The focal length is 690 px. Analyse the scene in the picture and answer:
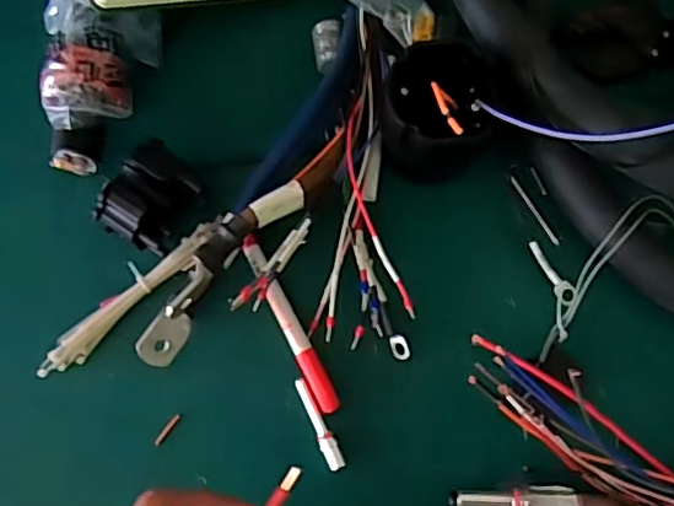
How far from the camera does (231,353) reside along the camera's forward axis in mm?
429

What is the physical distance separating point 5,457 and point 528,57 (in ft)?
1.30

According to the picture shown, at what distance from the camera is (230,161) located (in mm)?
482

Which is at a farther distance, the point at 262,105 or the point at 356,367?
the point at 262,105

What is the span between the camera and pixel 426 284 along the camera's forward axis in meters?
0.44

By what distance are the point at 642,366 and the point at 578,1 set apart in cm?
24.9

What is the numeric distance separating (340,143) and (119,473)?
241 millimetres

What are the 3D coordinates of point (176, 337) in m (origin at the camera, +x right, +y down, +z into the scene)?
(-0.096, 0.050, 0.411)

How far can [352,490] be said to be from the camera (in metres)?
0.40

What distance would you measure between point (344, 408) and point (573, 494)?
0.461ft

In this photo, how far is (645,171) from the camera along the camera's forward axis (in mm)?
412

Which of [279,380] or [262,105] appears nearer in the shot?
[279,380]

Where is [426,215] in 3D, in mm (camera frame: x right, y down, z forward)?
(59, -25, 452)

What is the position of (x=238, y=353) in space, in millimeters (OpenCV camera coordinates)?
(-61, 62, 428)

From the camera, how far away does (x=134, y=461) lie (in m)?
0.41

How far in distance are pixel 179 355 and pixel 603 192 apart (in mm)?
283

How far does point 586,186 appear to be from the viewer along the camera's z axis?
0.43 metres

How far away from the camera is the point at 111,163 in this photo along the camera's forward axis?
0.45 m

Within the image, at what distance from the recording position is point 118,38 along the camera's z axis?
44.9cm

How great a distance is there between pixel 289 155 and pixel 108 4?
0.14 m
